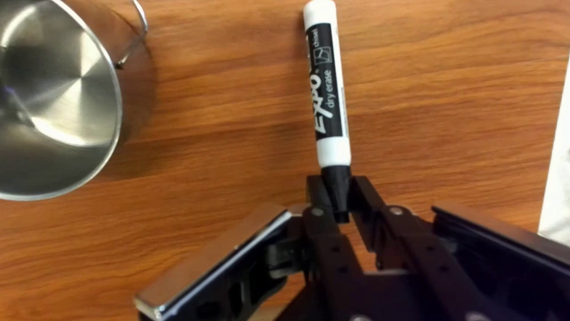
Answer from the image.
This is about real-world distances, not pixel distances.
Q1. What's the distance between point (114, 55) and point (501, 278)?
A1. 17.2 centimetres.

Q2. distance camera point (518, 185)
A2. 24.4 centimetres.

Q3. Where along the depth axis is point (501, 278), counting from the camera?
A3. 10.8 centimetres.

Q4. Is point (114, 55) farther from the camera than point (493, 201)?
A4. Nope.

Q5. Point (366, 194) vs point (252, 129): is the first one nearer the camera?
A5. Yep.

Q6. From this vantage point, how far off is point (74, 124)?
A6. 20.7 centimetres.

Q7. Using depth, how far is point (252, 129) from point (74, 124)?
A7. 11.2 centimetres.

